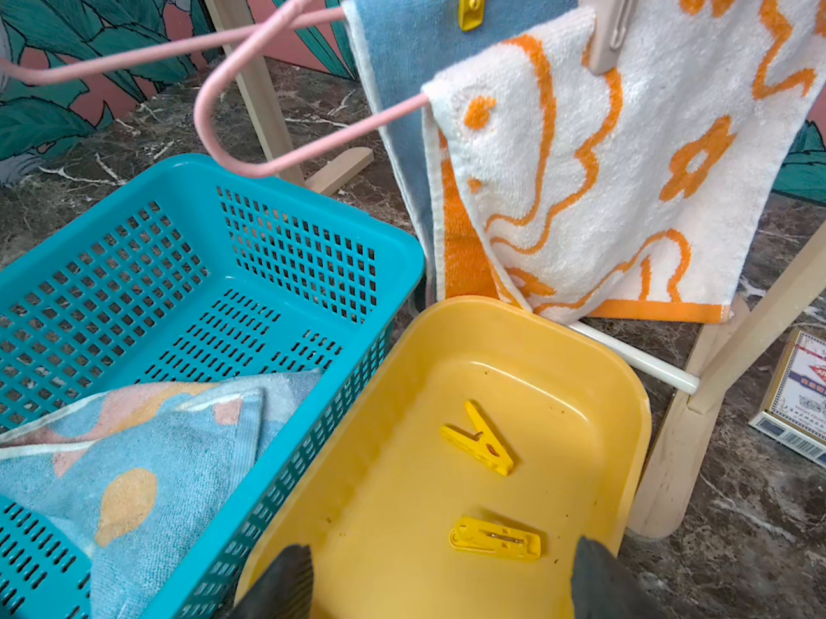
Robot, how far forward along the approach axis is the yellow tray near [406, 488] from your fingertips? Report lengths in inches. 6.1
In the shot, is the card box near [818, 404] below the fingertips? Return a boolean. false
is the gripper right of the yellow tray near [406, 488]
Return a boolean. true
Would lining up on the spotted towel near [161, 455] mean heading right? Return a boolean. false
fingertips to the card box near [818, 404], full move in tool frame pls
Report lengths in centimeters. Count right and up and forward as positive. 26.7, -9.7, 18.5
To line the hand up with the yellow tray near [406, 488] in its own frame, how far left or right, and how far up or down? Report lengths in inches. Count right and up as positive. -0.9, -5.6
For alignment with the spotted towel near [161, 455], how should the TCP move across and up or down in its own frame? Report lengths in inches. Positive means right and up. -6.8, -4.0
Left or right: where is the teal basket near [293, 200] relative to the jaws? left
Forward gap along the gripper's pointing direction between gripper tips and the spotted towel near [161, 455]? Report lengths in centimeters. 13.9
